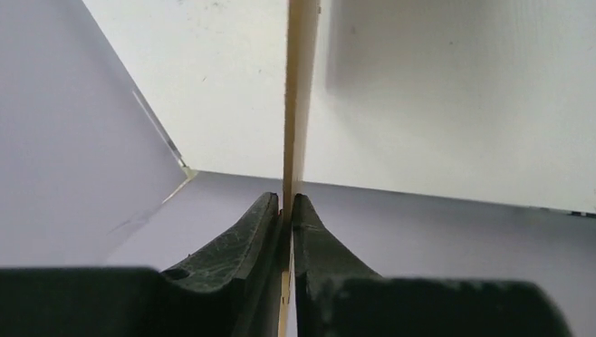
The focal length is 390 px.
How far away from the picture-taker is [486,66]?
351 mm

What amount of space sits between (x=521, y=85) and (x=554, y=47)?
0.141ft

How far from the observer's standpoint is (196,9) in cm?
49.5

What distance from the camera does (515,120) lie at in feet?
1.22

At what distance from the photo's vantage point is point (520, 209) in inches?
18.85

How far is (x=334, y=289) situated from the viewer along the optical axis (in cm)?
3.3

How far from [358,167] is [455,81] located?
0.19 meters

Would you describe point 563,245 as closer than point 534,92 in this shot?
No

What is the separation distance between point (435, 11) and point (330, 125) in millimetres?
202

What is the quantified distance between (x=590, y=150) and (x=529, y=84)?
8.6 centimetres

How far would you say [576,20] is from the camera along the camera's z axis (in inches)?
11.49

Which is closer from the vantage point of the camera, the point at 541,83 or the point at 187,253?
the point at 541,83

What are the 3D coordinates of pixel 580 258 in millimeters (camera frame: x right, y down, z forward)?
(296, 94, 408)

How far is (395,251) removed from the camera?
1.648 ft

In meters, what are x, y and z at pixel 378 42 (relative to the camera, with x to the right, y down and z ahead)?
(0.081, -0.128, 0.391)

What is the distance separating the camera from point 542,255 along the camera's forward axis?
0.43m

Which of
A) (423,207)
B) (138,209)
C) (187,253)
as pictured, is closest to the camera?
(423,207)

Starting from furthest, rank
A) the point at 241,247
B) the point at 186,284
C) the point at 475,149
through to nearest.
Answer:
the point at 475,149
the point at 241,247
the point at 186,284

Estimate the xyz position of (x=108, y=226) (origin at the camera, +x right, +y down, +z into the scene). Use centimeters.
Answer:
(-34.6, 10.5, 71.8)

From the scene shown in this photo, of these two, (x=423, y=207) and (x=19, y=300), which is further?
(x=423, y=207)

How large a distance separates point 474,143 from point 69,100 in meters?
0.62

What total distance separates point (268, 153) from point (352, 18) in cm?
28.5

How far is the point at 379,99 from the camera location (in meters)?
0.44
